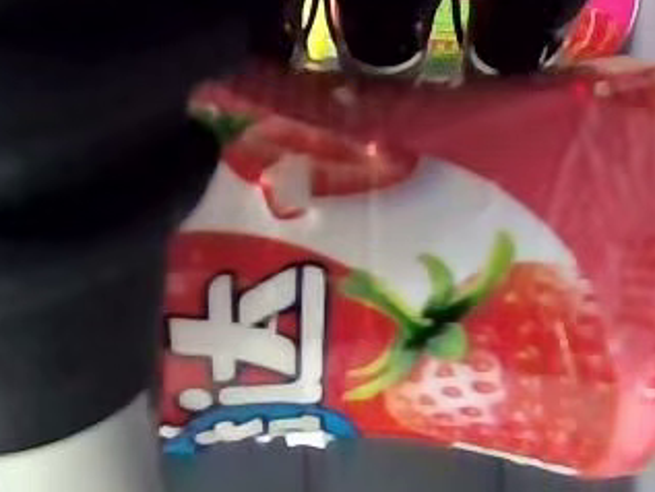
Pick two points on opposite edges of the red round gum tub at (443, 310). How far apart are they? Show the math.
Actual size ≈ 5.0 cm
Endpoints: (431, 444), (464, 85)
Size in pixels = √((464 − 431)² + (444 − 85)²) = 361 px
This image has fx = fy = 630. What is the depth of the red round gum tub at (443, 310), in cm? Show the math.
Distance from the camera = focal length × actual size ÷ size in pixels = 630 × 5.0 ÷ 361 = 8.7 cm
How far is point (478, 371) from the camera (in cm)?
8.7
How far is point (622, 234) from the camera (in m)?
0.08
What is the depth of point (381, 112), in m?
0.08
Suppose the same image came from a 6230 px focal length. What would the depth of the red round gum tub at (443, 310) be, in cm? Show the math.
Distance from the camera = focal length × actual size ÷ size in pixels = 6230 × 5.0 ÷ 361 = 86.3 cm
